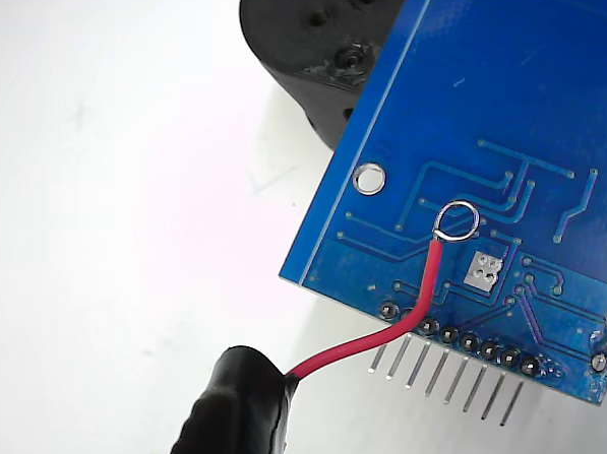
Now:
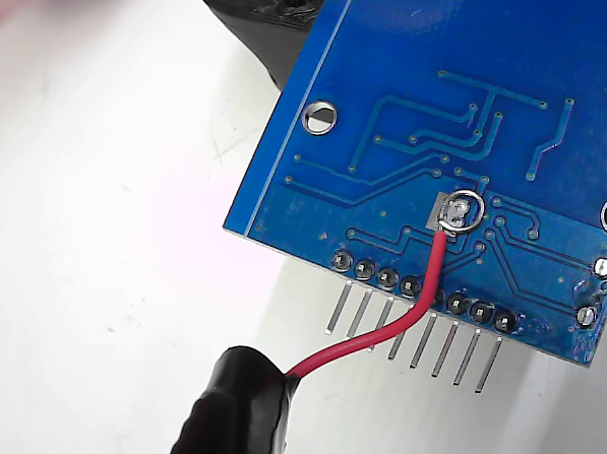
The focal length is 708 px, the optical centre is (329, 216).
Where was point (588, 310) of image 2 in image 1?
[601, 357]
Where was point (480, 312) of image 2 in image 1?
[509, 358]
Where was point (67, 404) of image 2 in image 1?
[105, 423]
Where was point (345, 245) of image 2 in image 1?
[391, 296]
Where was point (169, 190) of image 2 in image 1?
[208, 224]
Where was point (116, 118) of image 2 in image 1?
[155, 150]
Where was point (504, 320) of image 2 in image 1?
[530, 365]
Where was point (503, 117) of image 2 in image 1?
[535, 184]
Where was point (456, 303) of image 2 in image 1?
[488, 350]
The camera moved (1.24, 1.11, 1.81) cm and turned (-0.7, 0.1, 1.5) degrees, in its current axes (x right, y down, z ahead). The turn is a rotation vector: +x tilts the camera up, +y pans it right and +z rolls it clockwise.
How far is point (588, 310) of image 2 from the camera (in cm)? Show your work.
Same point in image 1: (601, 357)
Lens distortion: too large to triangulate
Depth by eye ≈ 14.0 cm
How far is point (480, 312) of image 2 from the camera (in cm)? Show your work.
Same point in image 1: (509, 358)
Lens distortion: too large to triangulate
Depth by eye ≈ 14.6 cm
